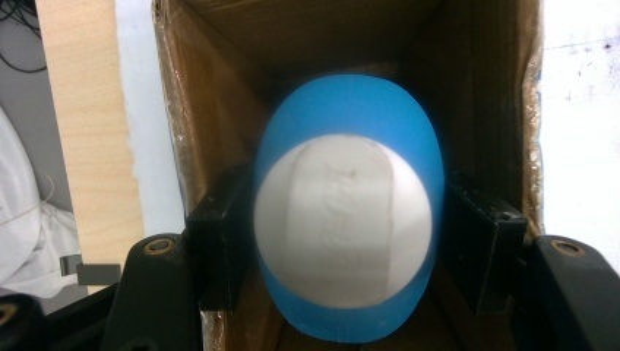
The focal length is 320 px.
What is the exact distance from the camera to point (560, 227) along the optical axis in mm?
237

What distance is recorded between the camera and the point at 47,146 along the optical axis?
1013 mm

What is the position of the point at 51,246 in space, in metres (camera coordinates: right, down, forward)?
(-0.825, 0.225, 1.005)

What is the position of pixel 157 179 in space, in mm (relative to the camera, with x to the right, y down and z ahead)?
(-132, 3, 272)

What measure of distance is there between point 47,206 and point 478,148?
4.197 feet

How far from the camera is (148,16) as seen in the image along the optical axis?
259 mm

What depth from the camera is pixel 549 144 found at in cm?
23.2

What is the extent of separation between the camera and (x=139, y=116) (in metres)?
0.27

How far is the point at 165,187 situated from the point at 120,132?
0.224 ft

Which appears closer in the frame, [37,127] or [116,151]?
[116,151]

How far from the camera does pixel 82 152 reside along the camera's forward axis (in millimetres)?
292

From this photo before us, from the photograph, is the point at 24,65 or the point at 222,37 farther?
the point at 24,65

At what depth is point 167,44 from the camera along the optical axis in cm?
9.0

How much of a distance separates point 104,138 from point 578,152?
388 mm

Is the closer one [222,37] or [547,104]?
[222,37]

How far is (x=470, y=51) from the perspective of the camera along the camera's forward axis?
11.7cm

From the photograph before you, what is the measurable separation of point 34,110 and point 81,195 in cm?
100.3
